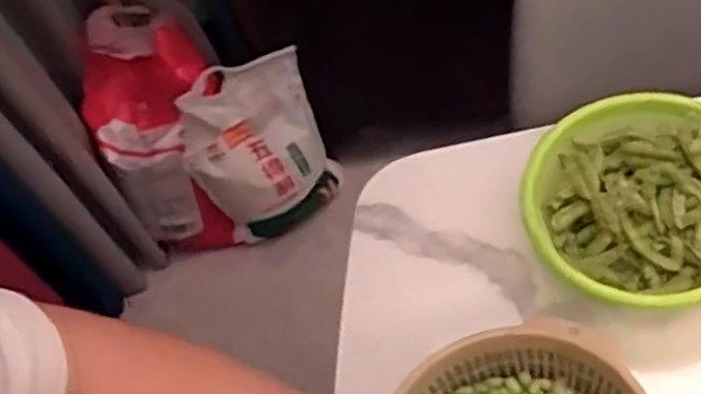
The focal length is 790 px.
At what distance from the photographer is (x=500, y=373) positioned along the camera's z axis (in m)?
0.621

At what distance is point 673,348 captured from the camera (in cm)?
63.5

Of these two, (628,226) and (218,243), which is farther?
(218,243)

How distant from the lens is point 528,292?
69.9 cm

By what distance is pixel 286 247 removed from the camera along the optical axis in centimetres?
186.7

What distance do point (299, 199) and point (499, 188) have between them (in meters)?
0.983

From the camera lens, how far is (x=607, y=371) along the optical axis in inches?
21.83

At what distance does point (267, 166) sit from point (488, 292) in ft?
3.369

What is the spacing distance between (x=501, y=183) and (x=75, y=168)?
95.0cm

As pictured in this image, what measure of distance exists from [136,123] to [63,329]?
1440 mm

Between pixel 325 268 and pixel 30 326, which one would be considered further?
pixel 325 268

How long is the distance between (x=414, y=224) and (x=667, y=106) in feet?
0.871

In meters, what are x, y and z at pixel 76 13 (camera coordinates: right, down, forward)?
(-0.522, -0.357, 1.669)

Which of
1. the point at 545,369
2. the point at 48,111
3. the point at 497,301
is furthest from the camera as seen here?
the point at 48,111

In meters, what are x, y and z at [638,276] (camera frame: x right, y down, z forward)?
(0.244, 0.068, 0.646)

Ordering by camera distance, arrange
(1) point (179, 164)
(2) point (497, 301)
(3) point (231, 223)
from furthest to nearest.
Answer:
(3) point (231, 223), (1) point (179, 164), (2) point (497, 301)

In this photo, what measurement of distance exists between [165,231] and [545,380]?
1.293 m

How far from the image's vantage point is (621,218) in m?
0.656

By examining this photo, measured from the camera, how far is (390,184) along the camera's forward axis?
0.820 metres

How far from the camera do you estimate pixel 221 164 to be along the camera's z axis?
5.386 ft

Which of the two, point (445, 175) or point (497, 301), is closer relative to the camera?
point (497, 301)

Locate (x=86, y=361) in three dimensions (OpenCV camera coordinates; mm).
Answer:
(-119, 76, 394)

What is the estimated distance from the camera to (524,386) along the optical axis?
2.016 ft
